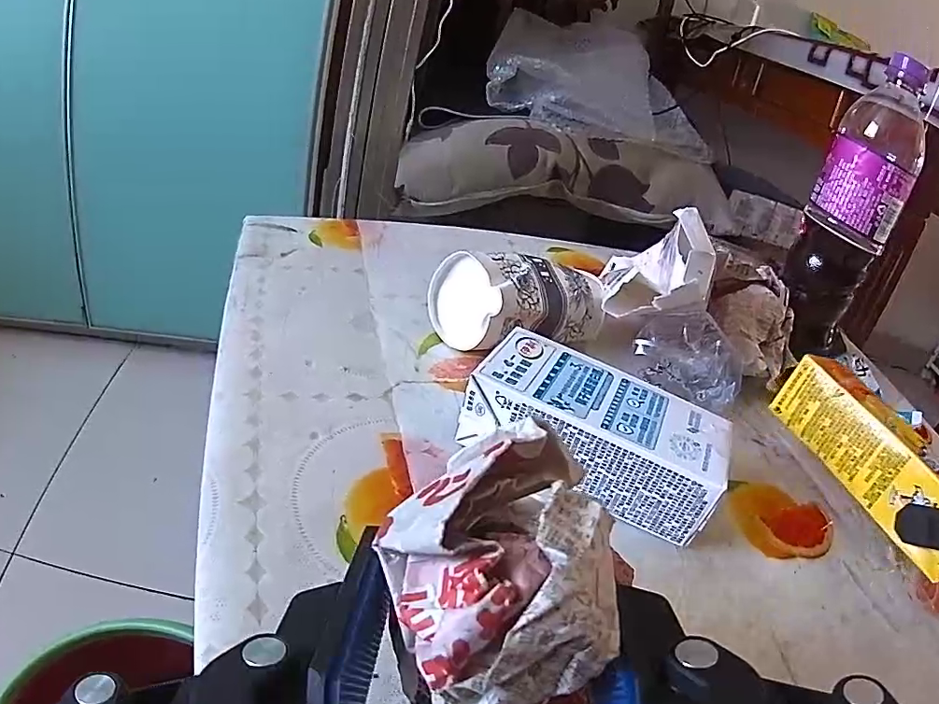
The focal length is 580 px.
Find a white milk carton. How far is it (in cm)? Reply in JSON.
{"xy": [652, 455], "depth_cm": 21.0}
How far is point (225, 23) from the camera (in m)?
0.592
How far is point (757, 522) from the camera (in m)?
0.251
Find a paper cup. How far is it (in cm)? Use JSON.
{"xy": [480, 295], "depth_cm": 29.0}
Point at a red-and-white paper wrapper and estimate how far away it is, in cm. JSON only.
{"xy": [496, 556], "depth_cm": 8.5}
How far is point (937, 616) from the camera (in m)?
0.221
